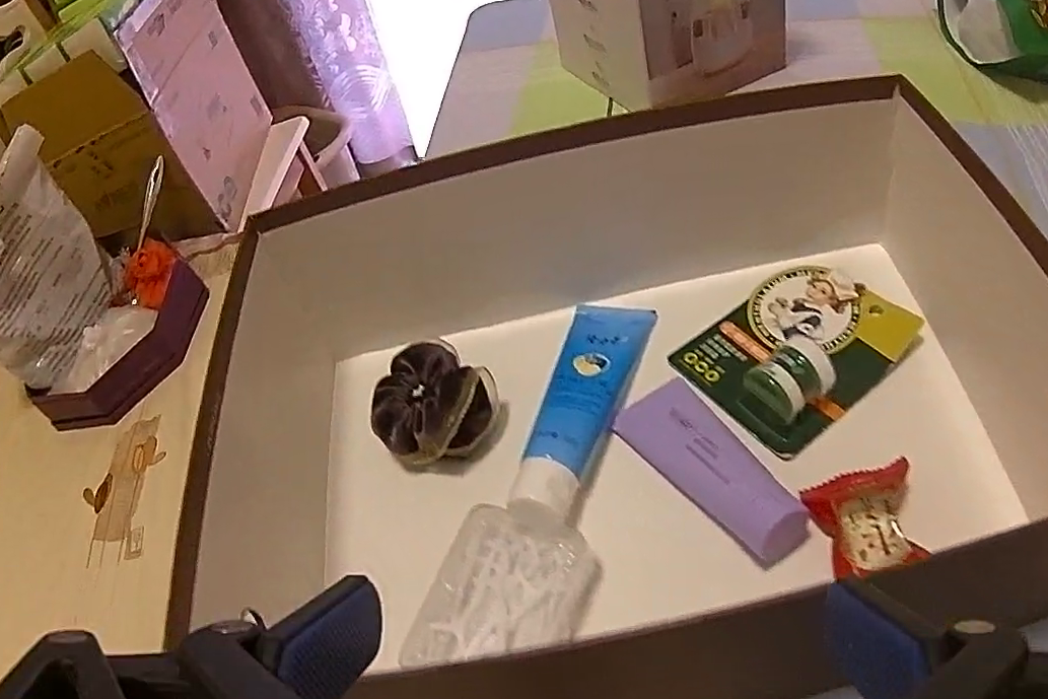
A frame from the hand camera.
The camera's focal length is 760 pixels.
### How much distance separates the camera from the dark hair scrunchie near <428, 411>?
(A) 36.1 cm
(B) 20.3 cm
(A)

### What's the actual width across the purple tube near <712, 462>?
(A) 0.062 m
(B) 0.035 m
(B)

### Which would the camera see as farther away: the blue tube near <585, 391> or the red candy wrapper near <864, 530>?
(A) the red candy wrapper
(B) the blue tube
(B)

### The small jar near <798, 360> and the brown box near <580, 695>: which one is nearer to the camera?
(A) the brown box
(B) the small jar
(A)

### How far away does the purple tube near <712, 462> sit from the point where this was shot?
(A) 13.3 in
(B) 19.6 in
(A)

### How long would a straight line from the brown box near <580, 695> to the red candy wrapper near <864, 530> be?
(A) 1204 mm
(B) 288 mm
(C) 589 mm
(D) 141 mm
(D)

